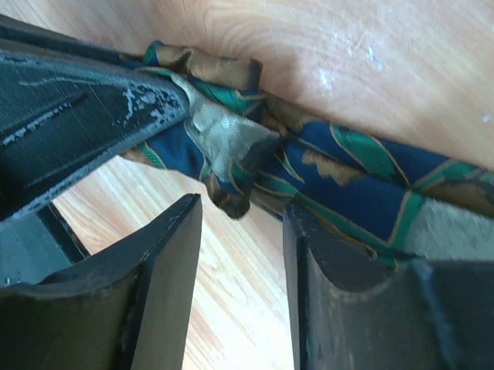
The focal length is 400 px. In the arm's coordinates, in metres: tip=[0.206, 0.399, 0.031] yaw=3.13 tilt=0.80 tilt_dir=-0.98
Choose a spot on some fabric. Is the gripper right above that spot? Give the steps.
Fabric: pixel (269, 156)
Where the gripper would land: (240, 204)
Gap right in the image: about 0.012 m
Gap up in the image: about 0.020 m
Image right, in the arm's axes = (cos(yaw), sin(yaw)) = (cos(3.13), sin(3.13)) = (-1.000, 0.012)
Image up, in the arm's axes = (-sin(yaw), cos(yaw)) = (-0.012, -1.000)
Move = gap right * image right + gap up * image up = 0.012 * (-1.000, 0.012) + 0.020 * (-0.012, -1.000) = (-0.012, -0.020) m
New position = tip + move = (0.206, 0.399) + (-0.012, -0.020) = (0.194, 0.379) m
Distance to move = sqrt((-0.012)^2 + (-0.020)^2) = 0.023 m
Lined up (within 0.02 m)? 0.023 >= 0.02, so no
